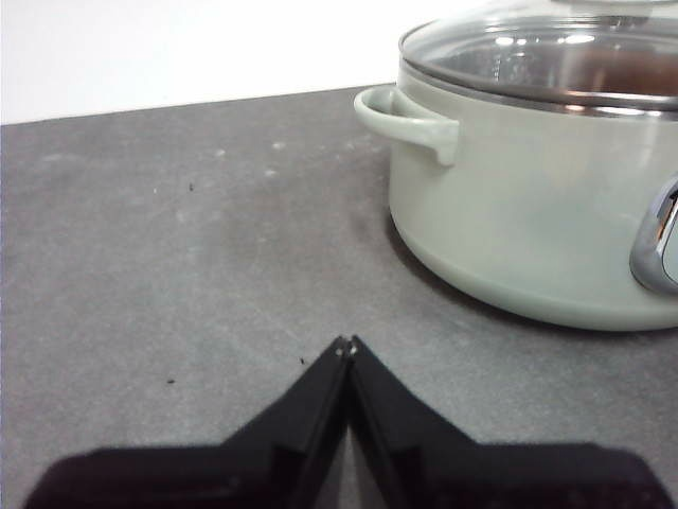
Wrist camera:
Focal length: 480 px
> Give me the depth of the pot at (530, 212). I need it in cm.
23.4
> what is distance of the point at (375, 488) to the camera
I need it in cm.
8.8
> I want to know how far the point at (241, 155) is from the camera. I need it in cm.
52.9
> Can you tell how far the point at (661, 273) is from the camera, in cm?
22.5
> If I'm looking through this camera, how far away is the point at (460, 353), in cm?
27.5
